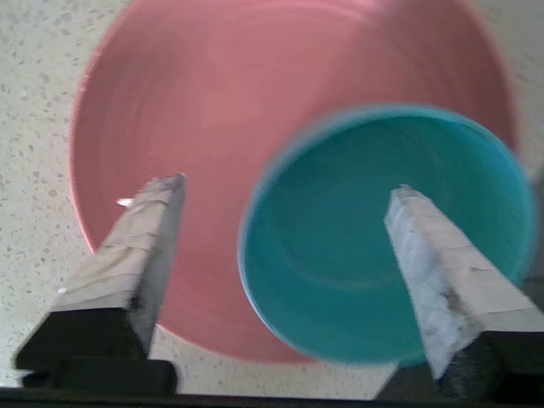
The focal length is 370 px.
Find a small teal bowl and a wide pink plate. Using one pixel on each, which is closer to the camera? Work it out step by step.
Small teal bowl: at (341, 249), depth ≈ 19.7 cm
Wide pink plate: at (205, 113), depth ≈ 17.5 cm
Comparison: 17.5 < 19.7
Closer to the camera: wide pink plate
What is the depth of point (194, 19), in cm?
15.5
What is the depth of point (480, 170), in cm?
15.7
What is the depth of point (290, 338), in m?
0.162
